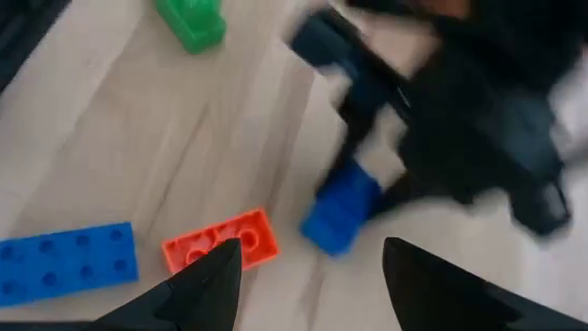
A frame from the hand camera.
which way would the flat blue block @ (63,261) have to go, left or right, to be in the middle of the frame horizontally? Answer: Right.
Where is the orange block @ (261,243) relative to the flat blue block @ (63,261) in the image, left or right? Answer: Right.
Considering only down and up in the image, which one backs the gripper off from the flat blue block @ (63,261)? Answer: Up.
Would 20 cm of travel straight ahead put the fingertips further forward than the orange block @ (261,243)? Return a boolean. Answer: True
